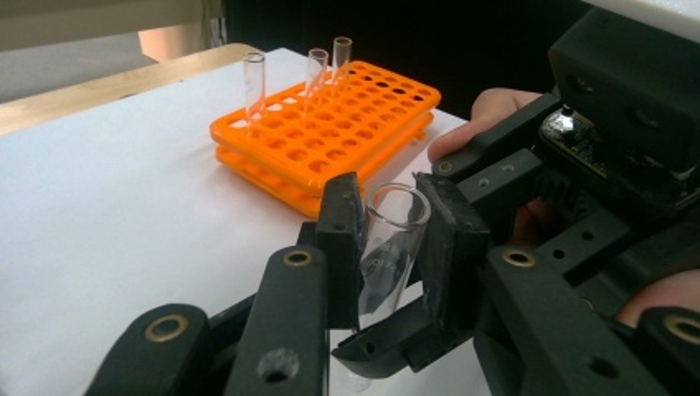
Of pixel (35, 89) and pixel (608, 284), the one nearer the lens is pixel (608, 284).
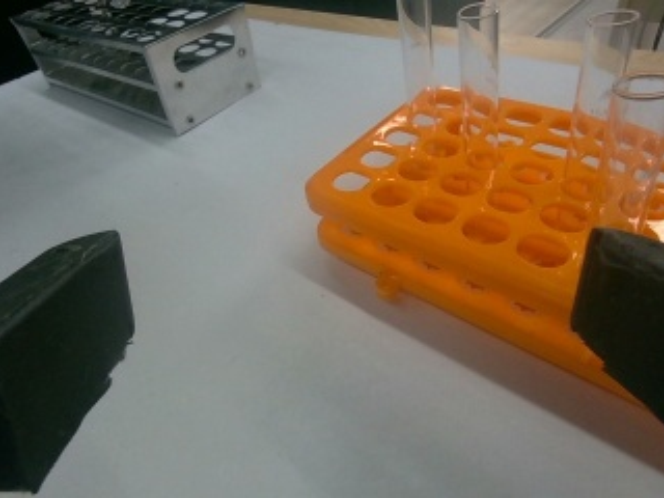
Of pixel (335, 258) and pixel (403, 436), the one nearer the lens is pixel (403, 436).
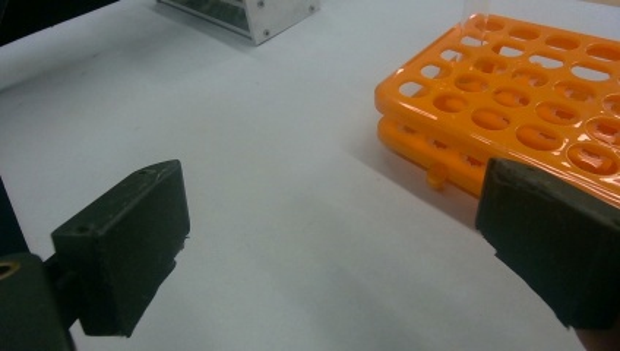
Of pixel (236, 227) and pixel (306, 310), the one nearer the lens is pixel (306, 310).
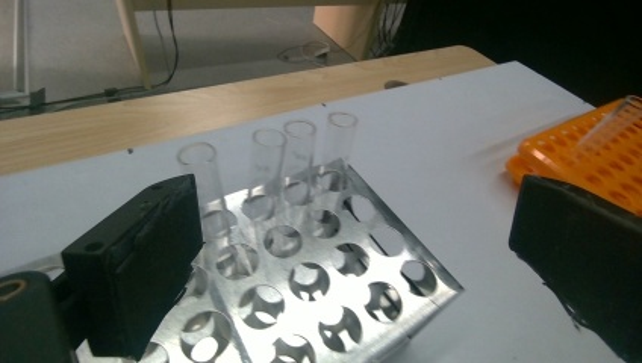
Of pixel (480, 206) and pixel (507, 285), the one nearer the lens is pixel (507, 285).
